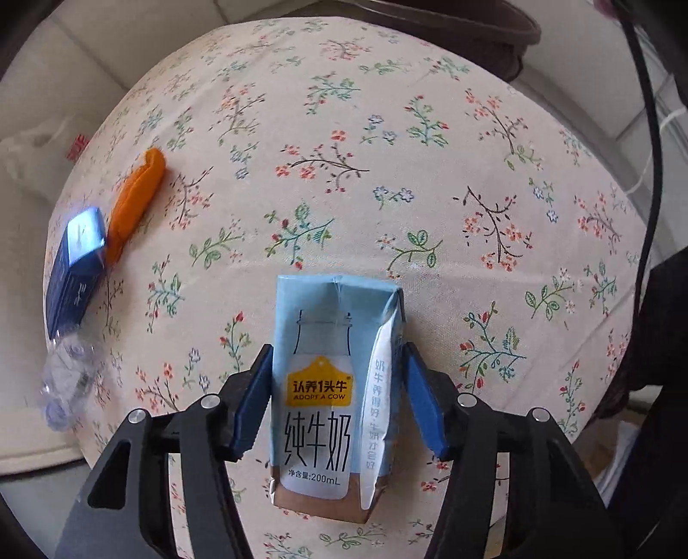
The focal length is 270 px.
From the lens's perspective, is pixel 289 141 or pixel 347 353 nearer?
pixel 347 353

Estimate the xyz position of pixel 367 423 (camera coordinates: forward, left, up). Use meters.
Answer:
(0.094, -0.011, -0.055)

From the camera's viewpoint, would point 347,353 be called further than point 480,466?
Yes

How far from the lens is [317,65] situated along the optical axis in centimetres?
18.0

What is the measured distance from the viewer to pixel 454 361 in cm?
12.9

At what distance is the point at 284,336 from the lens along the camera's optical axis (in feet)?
0.335

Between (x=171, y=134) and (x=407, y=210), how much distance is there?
0.772 feet

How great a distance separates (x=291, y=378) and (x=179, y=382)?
0.110m

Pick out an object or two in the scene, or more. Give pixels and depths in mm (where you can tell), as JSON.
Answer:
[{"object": "dark blue box", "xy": [78, 267]}, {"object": "light blue milk carton", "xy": [333, 396], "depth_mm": 97}, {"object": "floral-clothed desk", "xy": [387, 172], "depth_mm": 152}, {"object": "orange peel", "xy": [136, 202], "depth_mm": 163}]

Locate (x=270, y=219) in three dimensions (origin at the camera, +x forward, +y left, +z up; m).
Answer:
(0.158, 0.042, 0.041)

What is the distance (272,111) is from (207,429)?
214 millimetres

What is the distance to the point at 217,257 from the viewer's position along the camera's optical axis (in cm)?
16.0

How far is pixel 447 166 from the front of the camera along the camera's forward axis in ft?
0.483

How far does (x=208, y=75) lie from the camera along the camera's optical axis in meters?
0.204

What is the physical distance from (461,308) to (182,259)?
0.183 meters

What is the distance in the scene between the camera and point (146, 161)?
0.546ft

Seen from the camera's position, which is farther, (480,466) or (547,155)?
(547,155)

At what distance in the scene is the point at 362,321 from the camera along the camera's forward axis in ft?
0.332
